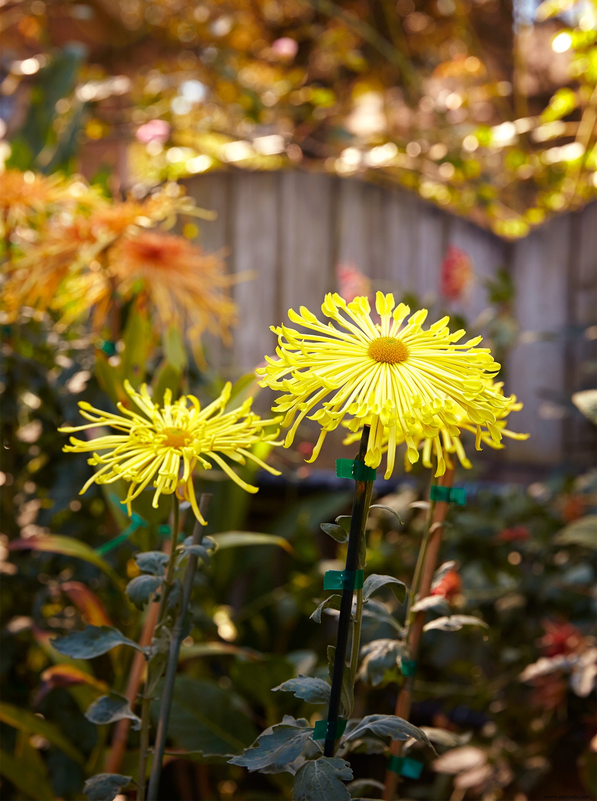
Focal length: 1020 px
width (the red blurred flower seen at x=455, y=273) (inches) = 1.7
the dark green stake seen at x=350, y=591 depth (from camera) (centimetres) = 54.6
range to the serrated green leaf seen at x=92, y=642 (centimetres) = 61.8
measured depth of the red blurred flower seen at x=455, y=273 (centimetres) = 132.6
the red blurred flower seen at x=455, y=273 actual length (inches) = 2.7
